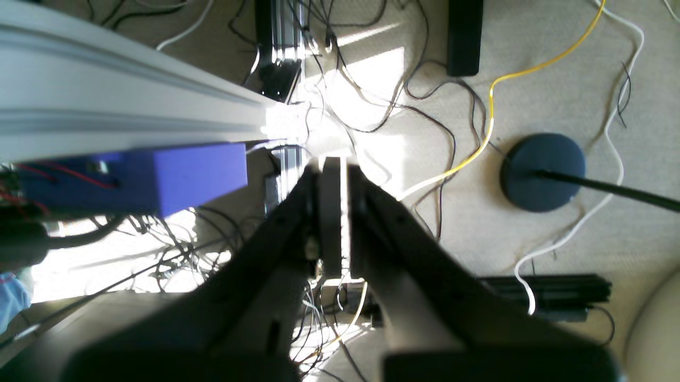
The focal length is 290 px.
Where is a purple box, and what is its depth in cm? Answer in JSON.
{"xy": [138, 178], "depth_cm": 16.6}
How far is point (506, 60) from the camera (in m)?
0.77
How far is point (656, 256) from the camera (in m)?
0.90
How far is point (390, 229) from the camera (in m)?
0.08
